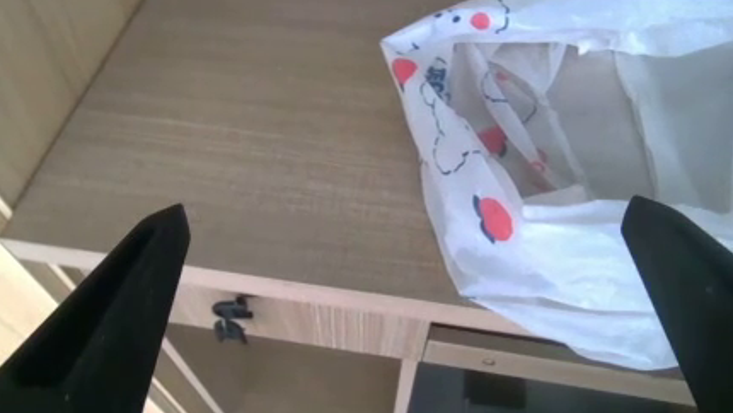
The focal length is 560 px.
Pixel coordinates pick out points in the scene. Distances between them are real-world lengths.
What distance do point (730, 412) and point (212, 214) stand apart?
371 mm

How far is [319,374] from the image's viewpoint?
942mm

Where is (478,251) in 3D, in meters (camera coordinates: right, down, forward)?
(0.067, 0.028, 0.337)

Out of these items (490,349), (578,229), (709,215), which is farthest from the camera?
(490,349)

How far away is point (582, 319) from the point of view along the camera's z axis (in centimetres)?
32.9

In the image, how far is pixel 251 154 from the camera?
0.452 m

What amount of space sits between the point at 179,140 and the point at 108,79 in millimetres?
107

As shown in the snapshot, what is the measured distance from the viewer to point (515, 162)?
43.5 cm

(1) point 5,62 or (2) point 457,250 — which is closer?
(2) point 457,250

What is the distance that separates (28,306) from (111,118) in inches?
8.03

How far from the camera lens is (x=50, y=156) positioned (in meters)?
0.447

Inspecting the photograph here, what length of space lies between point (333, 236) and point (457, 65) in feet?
0.608

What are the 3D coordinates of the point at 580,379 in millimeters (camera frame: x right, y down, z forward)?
(189, 154, 491)

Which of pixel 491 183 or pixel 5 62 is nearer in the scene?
pixel 491 183

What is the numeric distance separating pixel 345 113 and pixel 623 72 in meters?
0.245

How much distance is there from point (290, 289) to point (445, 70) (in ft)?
0.726

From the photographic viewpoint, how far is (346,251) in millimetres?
400

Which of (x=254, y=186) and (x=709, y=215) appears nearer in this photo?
(x=709, y=215)

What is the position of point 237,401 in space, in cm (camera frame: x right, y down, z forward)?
(-21.6, 32.7, 90.9)

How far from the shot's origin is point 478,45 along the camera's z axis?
0.481 meters

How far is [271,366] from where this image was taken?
94.7 cm

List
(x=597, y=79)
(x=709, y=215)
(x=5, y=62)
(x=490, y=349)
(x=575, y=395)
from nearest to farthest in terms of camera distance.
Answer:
(x=709, y=215)
(x=5, y=62)
(x=490, y=349)
(x=597, y=79)
(x=575, y=395)

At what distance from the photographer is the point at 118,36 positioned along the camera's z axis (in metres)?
0.536
